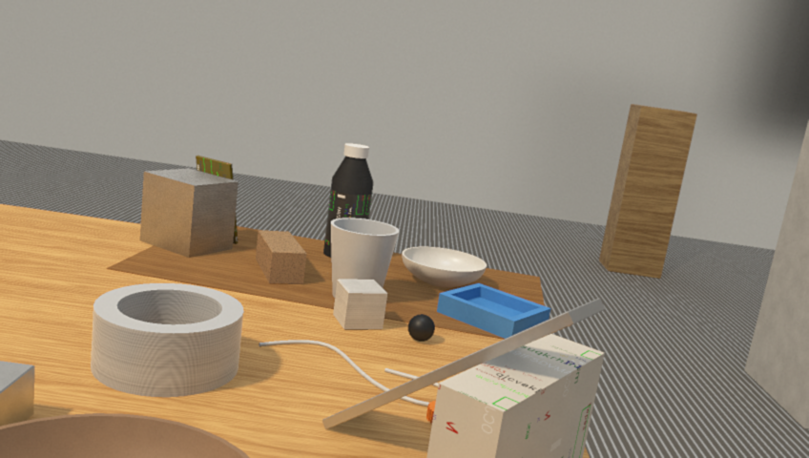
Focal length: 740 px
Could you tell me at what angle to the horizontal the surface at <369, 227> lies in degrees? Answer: 82
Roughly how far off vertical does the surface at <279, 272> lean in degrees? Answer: 0
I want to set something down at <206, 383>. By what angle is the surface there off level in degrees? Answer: 90
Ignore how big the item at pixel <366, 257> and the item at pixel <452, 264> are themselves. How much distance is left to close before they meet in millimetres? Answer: 55
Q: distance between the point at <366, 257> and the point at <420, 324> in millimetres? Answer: 105
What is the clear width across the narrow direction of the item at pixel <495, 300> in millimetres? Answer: 58
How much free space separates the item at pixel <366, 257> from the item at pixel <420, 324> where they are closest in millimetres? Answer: 82
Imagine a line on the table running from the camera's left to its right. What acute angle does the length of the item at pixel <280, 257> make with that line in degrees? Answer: 70
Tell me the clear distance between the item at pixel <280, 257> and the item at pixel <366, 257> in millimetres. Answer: 31
